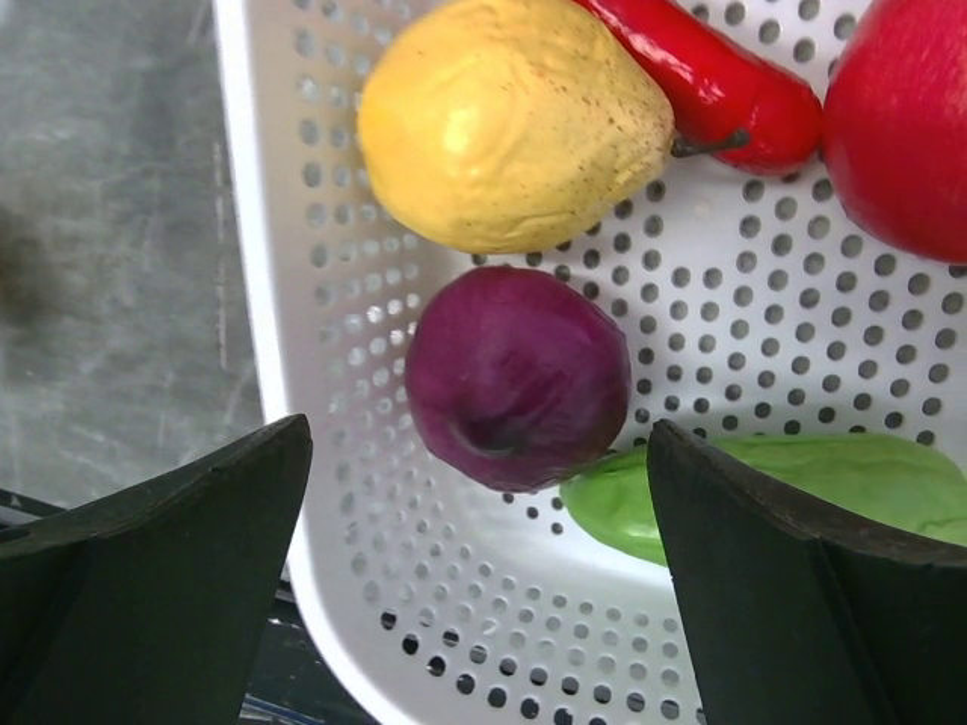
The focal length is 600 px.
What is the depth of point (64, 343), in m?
0.305
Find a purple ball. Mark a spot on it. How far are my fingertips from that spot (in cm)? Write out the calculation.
Where the fingertips would meet: at (473, 433), depth ≈ 14.9 cm
Purple ball: at (519, 369), depth ≈ 17.7 cm
Ahead = object depth - fingertip depth = 17.7 - 14.9 = 2.8 cm
Right of the fingertips ≈ 1.2 cm
Down from the fingertips ≈ -1.5 cm
Distance = √(ahead² + right² + down²) = √(2.8² + 1.2² + (-1.5)²) = 3.4 cm
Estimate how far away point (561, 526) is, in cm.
25.1
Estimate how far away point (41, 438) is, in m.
0.329
